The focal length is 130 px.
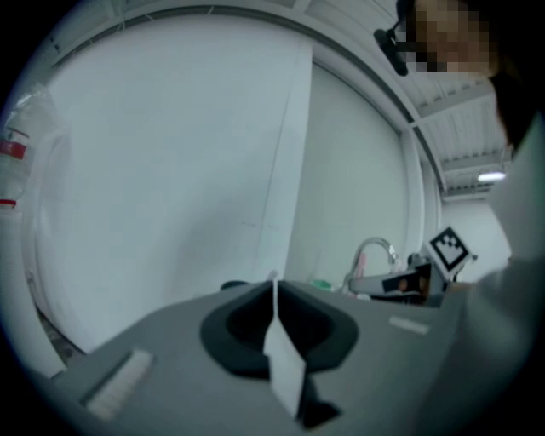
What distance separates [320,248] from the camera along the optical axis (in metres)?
0.58

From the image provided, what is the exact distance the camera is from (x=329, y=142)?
63.5cm

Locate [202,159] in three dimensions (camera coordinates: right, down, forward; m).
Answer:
(-0.195, -0.160, 0.308)

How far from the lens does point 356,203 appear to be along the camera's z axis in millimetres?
682

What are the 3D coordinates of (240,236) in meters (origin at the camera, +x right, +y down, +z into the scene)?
(-0.088, 0.050, 0.337)

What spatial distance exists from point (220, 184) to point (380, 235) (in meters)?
1.05

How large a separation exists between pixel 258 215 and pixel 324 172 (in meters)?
0.46

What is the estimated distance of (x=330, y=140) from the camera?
63.9 centimetres

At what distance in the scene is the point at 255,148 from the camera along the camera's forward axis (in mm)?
355

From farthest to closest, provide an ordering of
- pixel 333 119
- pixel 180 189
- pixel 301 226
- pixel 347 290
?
pixel 333 119, pixel 301 226, pixel 347 290, pixel 180 189

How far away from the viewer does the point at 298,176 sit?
0.39 metres

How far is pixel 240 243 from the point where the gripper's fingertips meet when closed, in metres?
0.25

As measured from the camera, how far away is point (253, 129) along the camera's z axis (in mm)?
353

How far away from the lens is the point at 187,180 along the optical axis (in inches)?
11.66

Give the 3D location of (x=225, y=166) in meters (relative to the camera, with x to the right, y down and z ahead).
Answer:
(-0.133, -0.142, 0.328)

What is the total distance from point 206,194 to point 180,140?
18.6 cm

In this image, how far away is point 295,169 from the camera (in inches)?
15.39

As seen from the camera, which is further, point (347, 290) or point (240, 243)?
point (347, 290)

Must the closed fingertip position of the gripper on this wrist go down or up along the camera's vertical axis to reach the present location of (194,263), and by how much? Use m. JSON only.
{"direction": "down", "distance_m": 0.067}

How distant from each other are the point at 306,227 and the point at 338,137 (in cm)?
60.3

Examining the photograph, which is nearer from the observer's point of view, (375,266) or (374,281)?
(374,281)

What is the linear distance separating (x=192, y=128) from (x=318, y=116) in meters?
0.69

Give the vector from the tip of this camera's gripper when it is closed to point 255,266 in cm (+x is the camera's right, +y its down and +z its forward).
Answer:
(-5.7, 8.5, 23.5)

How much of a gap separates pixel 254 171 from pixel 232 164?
0.07 metres

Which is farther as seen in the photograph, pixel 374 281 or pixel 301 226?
pixel 301 226

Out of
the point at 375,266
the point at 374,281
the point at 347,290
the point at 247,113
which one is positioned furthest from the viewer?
the point at 375,266

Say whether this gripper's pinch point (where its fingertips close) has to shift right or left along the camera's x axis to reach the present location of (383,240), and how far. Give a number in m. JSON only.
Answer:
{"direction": "right", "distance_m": 0.339}
